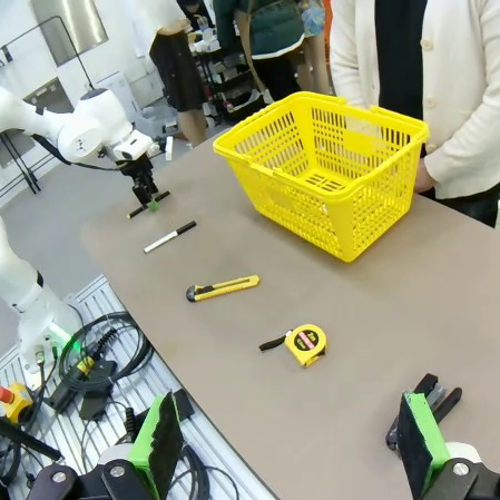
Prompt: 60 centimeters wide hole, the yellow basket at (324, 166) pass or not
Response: yes

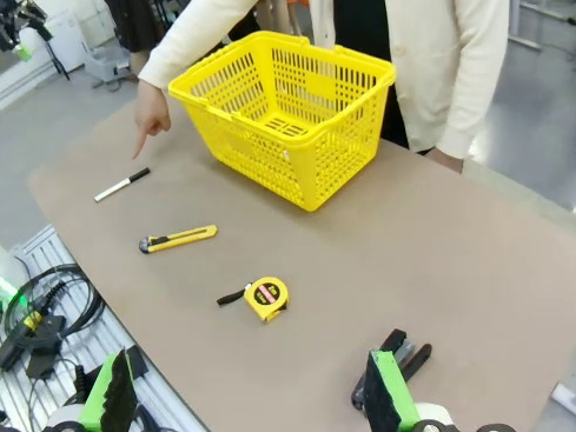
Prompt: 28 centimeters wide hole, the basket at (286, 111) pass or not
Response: no

